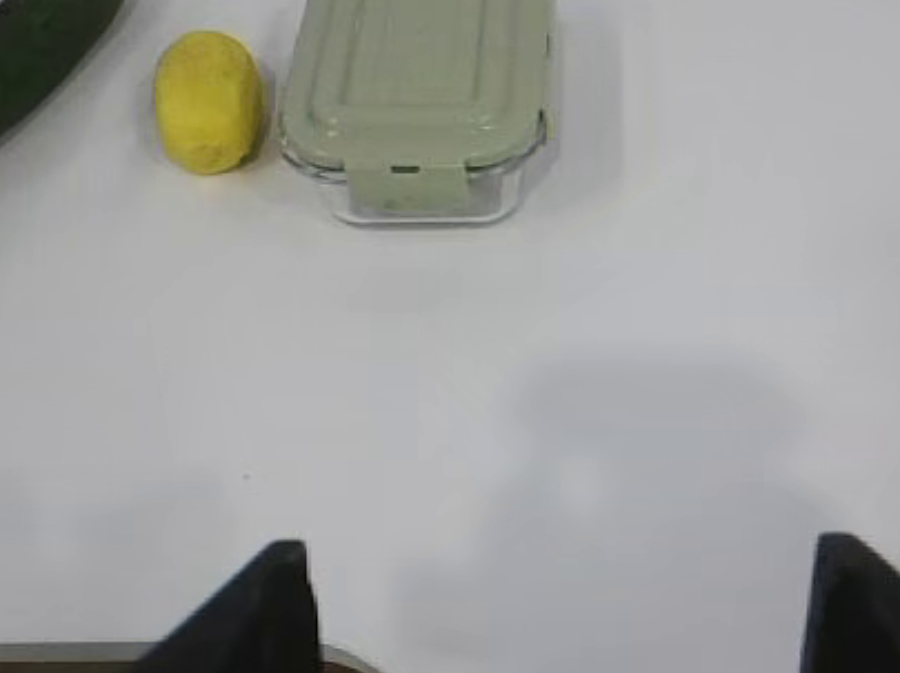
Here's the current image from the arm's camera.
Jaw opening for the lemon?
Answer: 46 mm
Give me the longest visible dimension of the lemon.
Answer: 65 mm
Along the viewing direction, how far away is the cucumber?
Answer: 498 mm
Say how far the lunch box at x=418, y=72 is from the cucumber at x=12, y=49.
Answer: 205 mm
